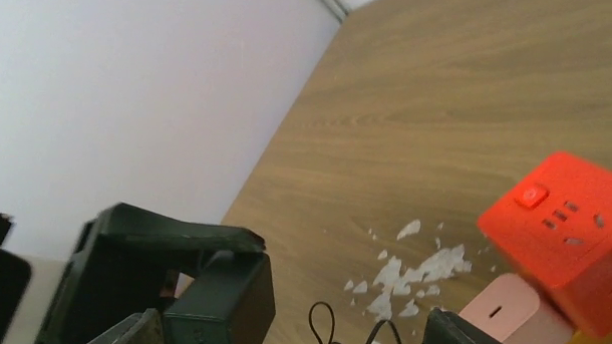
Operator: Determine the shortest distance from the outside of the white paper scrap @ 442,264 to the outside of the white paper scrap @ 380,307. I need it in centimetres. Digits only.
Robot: 3.6
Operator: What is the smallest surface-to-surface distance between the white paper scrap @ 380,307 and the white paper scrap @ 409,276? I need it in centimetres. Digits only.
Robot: 1.9
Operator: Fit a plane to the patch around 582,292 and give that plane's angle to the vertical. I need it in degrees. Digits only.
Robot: 1
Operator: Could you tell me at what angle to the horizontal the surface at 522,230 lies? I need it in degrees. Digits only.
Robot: 2
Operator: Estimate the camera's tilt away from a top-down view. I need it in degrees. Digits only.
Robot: 62
